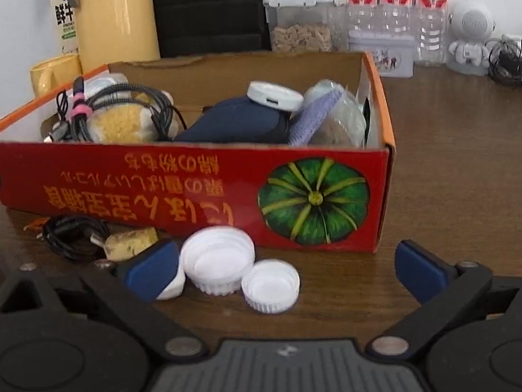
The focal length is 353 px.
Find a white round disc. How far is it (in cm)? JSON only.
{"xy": [274, 95], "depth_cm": 24.0}
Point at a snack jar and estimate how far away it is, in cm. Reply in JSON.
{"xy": [302, 22], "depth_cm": 52.2}
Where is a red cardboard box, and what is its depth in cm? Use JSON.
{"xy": [175, 192], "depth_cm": 19.7}
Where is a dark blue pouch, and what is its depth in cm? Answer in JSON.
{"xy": [236, 121], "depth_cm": 22.5}
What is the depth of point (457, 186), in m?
0.26
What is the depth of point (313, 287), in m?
0.18
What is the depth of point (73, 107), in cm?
26.2
